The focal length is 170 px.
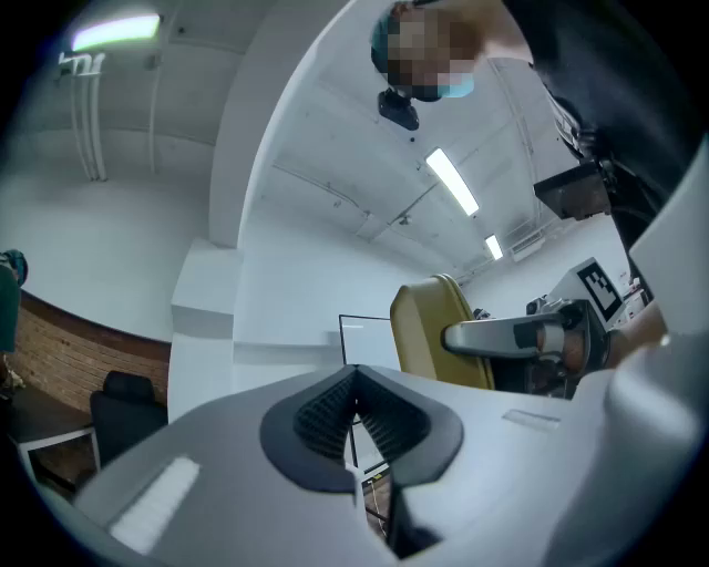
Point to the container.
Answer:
[433, 331]

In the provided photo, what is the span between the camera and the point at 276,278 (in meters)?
1.39

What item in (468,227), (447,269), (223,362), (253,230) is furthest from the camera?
(447,269)

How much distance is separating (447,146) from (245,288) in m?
2.71

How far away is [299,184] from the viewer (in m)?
1.71

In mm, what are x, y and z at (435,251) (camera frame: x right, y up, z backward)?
(1666, 618, -3174)

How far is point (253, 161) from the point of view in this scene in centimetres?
65.2

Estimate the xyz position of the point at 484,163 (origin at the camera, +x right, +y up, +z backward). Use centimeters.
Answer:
(188.1, 171.8, -173.1)

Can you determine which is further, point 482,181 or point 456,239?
point 456,239

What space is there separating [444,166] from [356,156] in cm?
98.8

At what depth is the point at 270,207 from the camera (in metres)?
1.73

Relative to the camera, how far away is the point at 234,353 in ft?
3.44

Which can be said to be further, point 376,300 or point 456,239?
point 456,239

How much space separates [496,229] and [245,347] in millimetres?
4587

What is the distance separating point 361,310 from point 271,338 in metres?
0.97

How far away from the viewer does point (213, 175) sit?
64.2 cm

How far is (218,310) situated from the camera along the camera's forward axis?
0.85 m

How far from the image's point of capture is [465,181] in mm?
1994
